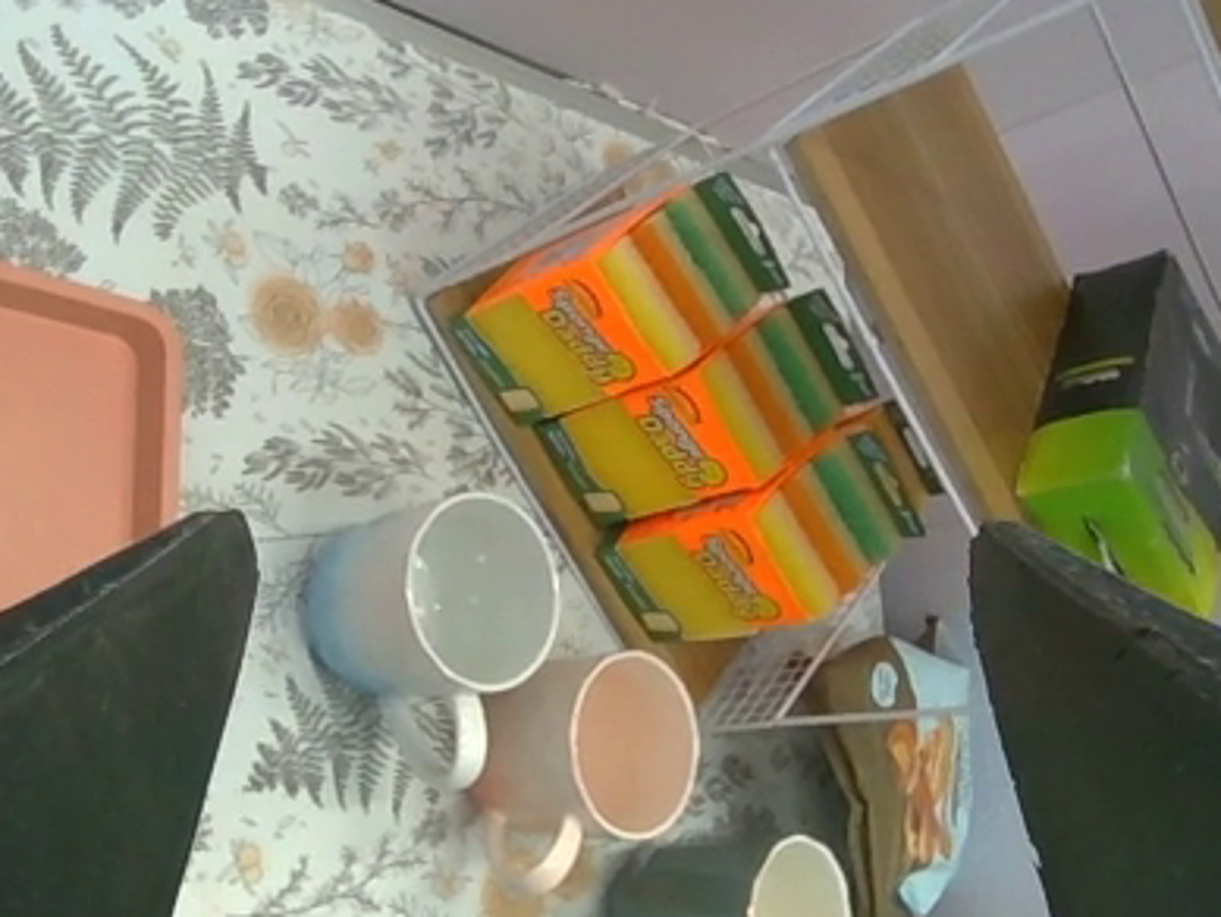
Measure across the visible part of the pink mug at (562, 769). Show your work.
Real size ≈ 11.3 cm
Opposite edges: (485, 809), (689, 704)
Size in pixels = √((689 - 485)² + (809 - 704)²) = 229 px
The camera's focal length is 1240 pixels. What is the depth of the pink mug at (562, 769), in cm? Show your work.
Distance from the camera = focal length × real size / size in pixels = 1240 × 11.3 / 229 = 61.2 cm
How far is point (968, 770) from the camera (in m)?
0.849
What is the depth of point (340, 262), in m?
0.638
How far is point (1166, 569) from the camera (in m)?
0.552
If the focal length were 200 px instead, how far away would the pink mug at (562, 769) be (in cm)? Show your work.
Distance from the camera = focal length × real size / size in pixels = 200 × 11.3 / 229 = 9.9 cm
